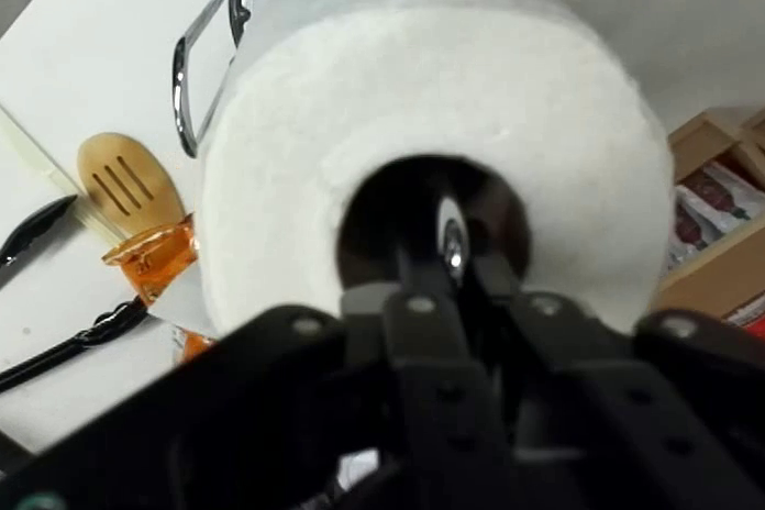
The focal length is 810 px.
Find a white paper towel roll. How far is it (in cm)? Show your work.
Pixel: (416, 54)
Edges: (218, 114), (649, 111)
Span in the image = √((649 − 218)² + (114 − 111)²) = 431 px
Physical span ≈ 8.6 cm
Depth = focal length × physical span / span in the image = 810 × 8.6 / 431 = 16.2 cm
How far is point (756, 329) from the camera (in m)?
0.43
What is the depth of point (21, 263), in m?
0.63
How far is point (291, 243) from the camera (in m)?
0.17
